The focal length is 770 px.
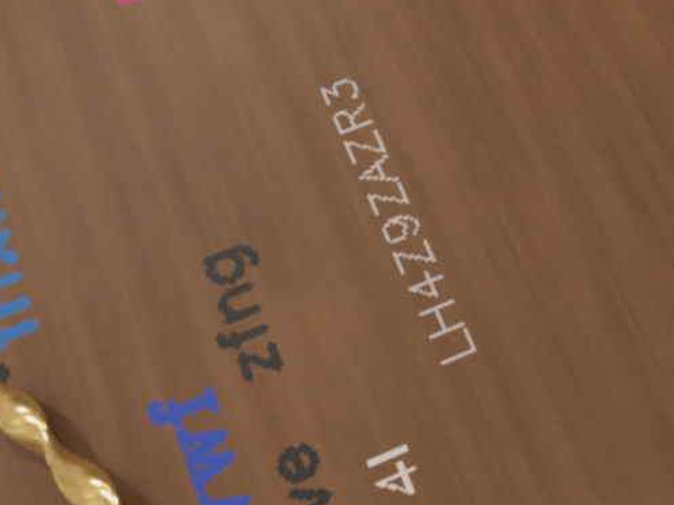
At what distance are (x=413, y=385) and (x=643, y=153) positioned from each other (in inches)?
2.83

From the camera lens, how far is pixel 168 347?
0.521 ft

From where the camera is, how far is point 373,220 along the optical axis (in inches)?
6.47

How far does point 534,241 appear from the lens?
0.16 m

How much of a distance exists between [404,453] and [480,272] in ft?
0.13

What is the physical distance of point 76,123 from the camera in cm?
17.4

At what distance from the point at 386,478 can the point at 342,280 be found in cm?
4.1

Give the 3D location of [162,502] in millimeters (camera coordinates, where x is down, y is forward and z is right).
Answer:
(48, 150, -33)

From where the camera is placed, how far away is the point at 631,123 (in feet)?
0.55

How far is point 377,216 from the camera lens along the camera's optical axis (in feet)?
0.54

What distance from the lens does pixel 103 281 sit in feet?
0.54

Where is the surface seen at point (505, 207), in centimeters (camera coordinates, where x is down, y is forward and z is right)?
(-1.0, 16.4, 3.6)

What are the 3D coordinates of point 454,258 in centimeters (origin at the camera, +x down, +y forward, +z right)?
(0.1, 16.1, 2.5)

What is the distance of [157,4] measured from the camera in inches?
7.17

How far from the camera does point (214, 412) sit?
155mm
